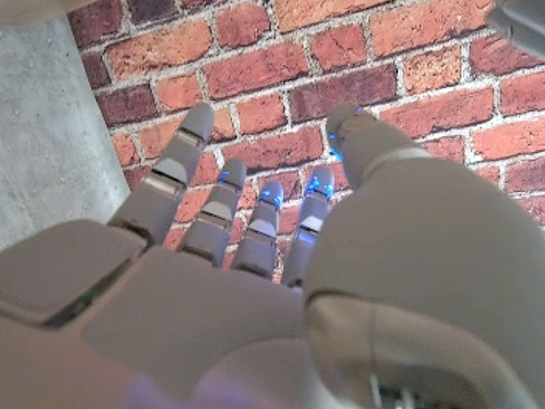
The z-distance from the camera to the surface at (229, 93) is 60 cm.
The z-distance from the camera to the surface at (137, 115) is 64 cm.
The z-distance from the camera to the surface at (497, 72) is 52 cm.
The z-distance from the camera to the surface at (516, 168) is 58 cm.
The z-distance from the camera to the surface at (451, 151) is 58 cm.
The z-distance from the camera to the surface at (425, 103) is 56 cm.
